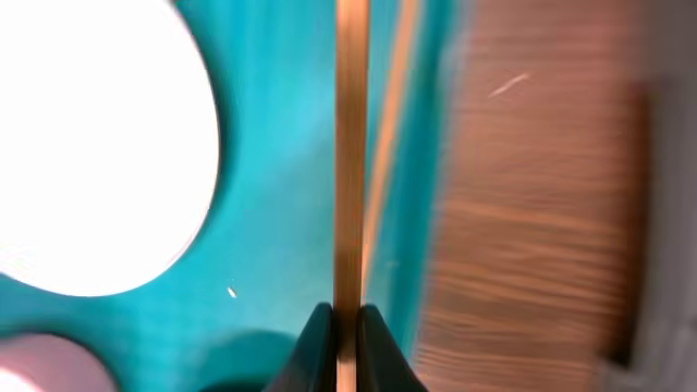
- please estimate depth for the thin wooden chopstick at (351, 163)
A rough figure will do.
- About 8 centimeters
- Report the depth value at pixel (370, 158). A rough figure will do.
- About 18 centimeters
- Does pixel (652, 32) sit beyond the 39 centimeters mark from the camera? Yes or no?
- No
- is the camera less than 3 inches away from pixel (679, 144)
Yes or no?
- No
